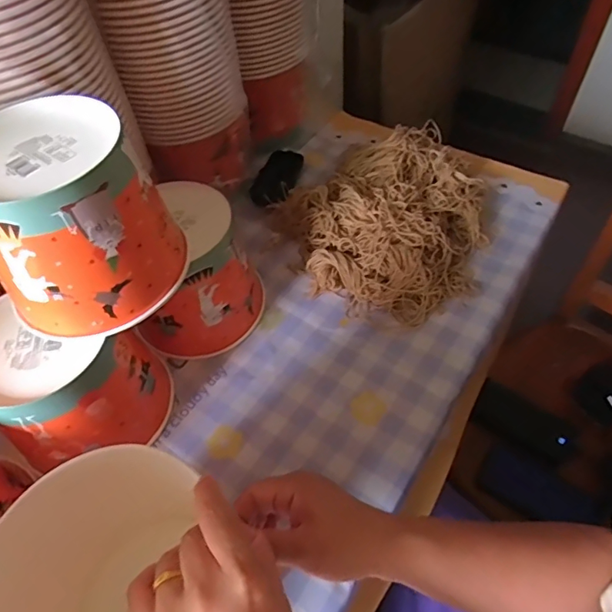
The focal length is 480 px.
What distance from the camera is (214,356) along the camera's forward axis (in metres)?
0.54

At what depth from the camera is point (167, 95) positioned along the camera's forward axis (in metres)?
0.53

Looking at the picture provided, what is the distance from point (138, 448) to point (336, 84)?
3.411 feet

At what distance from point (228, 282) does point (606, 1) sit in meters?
1.49

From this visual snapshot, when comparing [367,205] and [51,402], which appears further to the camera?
[367,205]

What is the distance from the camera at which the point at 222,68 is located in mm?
544

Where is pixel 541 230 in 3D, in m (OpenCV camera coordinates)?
(0.318, -0.102, 0.636)

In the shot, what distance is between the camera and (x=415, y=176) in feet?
2.19

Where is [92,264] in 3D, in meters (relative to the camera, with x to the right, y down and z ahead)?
(-0.161, -0.031, 0.363)

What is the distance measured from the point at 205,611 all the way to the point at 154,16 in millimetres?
503

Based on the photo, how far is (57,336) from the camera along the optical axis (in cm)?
40.9

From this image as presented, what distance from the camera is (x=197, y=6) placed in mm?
478

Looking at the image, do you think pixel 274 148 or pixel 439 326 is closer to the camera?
pixel 439 326

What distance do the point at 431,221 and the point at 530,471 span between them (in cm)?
43.0

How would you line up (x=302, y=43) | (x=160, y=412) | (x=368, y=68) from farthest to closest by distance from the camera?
(x=368, y=68)
(x=302, y=43)
(x=160, y=412)

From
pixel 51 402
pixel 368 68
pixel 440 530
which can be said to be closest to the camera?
pixel 440 530

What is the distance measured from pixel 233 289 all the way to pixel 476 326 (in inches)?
11.07

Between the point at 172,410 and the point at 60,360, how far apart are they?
0.459 feet

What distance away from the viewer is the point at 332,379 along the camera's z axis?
0.52 meters

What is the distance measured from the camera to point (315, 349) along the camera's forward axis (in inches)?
21.57

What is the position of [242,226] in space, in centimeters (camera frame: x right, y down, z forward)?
(-8.7, -10.8, 65.2)

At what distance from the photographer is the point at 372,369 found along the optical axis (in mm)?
521
